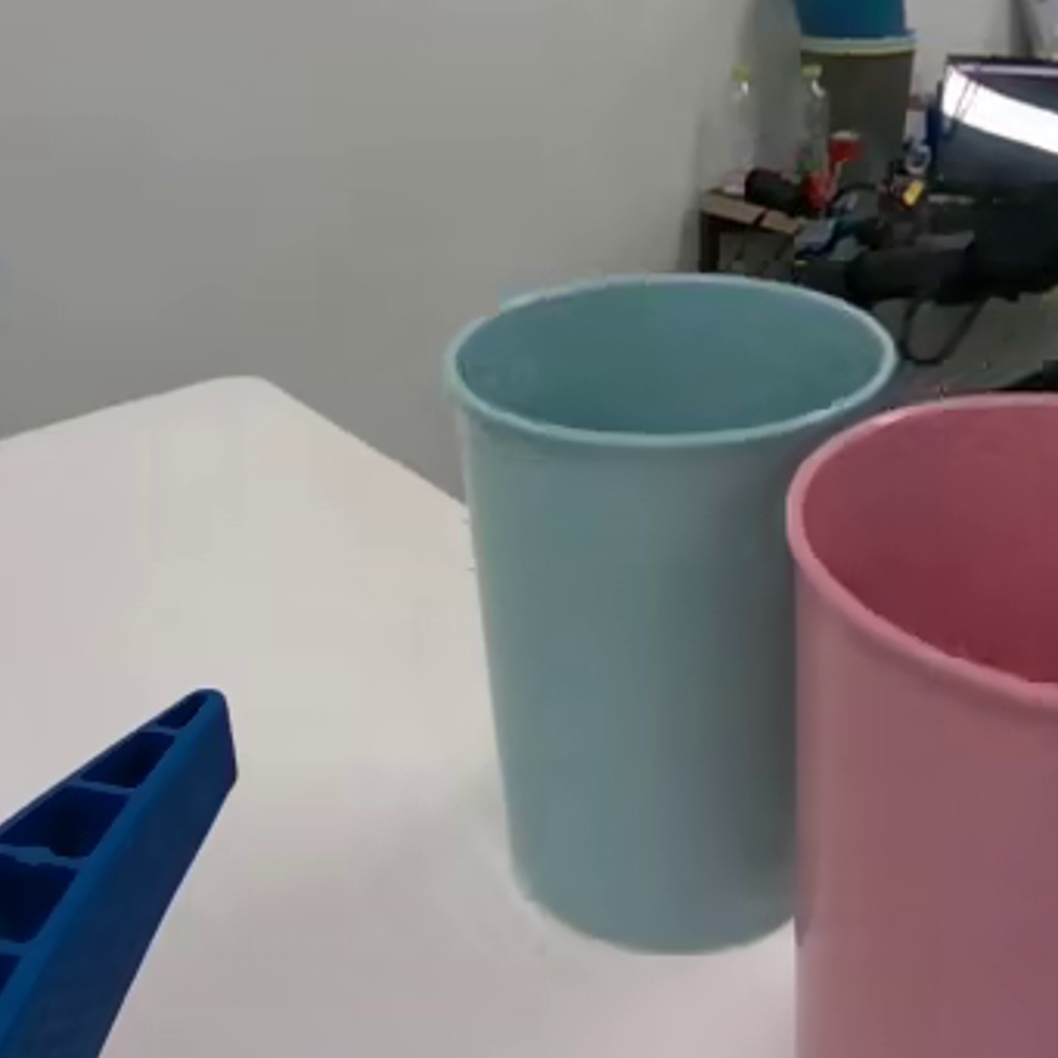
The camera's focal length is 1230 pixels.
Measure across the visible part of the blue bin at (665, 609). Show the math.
Real size ≈ 26.4 cm
Edges: (562, 920), (689, 278)
Apparent size = √((689 − 562)² + (920 − 278)²) = 654 px
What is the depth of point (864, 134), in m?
2.009
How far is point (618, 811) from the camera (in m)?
0.444
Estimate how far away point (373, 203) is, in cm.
161.2
